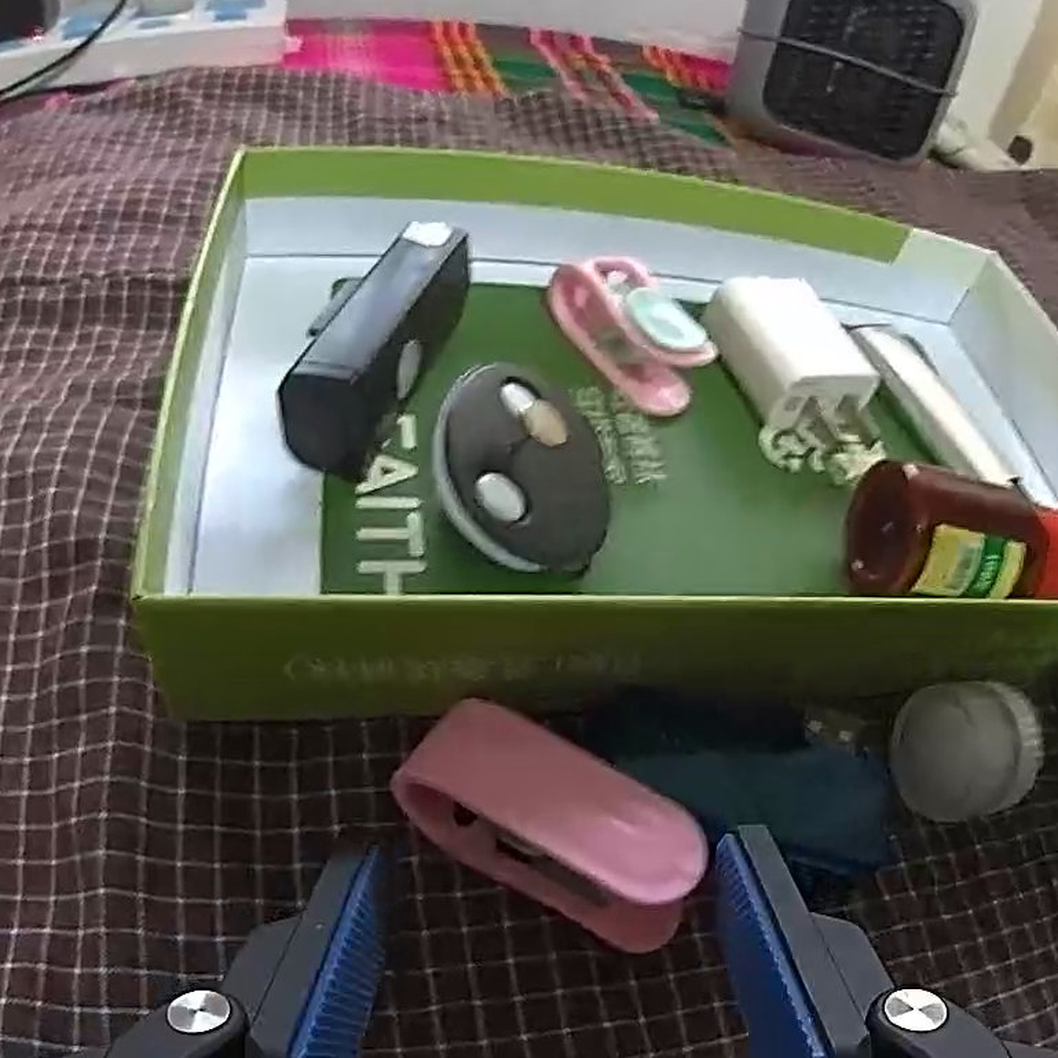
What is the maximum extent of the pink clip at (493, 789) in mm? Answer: 45
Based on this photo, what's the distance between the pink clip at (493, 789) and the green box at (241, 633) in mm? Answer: 42
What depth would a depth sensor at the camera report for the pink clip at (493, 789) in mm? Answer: 120
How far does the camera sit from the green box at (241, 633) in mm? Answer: 114
